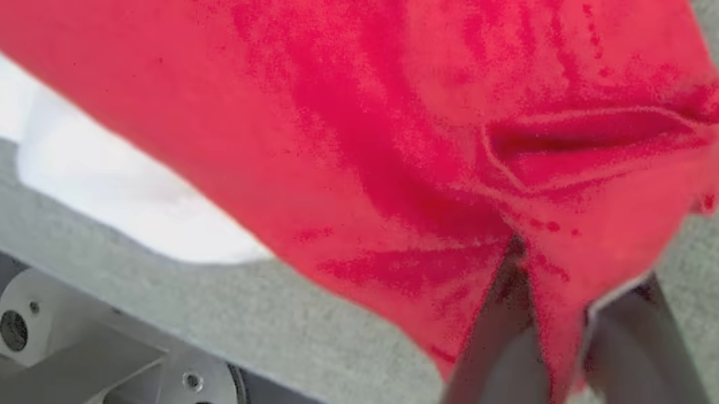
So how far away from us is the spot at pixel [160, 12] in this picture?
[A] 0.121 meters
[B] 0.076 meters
A
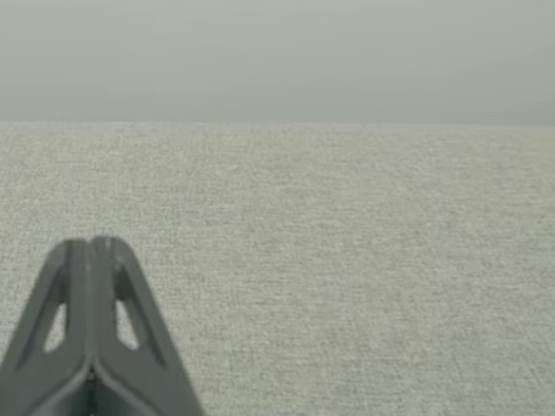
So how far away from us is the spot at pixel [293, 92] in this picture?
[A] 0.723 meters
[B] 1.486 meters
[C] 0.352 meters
A
